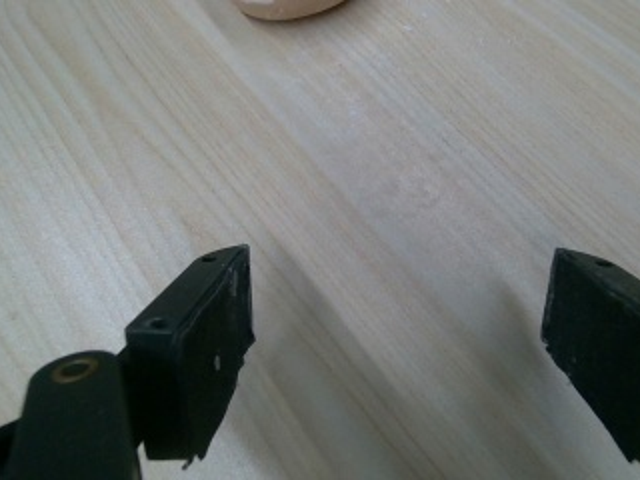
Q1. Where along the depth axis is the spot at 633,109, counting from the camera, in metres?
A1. 0.121 metres.

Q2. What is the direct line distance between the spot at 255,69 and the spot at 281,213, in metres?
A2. 0.050 metres.

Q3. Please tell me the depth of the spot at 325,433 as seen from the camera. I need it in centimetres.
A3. 10.7 centimetres.

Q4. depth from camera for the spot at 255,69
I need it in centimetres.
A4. 14.0 centimetres.

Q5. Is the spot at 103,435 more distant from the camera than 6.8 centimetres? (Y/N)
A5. N.

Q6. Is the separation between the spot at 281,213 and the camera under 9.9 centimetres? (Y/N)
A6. N.

